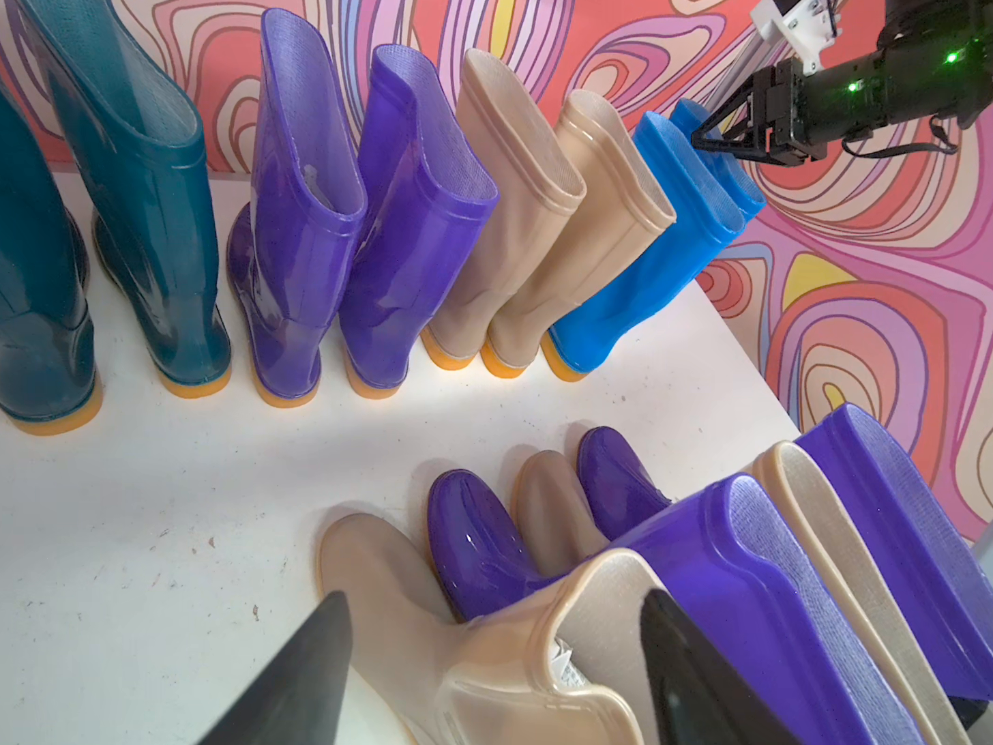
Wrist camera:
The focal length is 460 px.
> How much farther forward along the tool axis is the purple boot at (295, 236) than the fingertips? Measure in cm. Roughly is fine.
20 centimeters
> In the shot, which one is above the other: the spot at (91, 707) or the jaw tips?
The jaw tips
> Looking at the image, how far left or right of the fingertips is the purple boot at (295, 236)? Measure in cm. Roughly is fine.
Left by 11 centimeters
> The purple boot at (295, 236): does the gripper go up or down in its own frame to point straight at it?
Up
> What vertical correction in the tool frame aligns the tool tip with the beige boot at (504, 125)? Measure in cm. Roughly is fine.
Up by 8 centimeters
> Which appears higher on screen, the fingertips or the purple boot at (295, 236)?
The purple boot at (295, 236)
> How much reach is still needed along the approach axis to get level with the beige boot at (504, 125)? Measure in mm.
322 millimeters
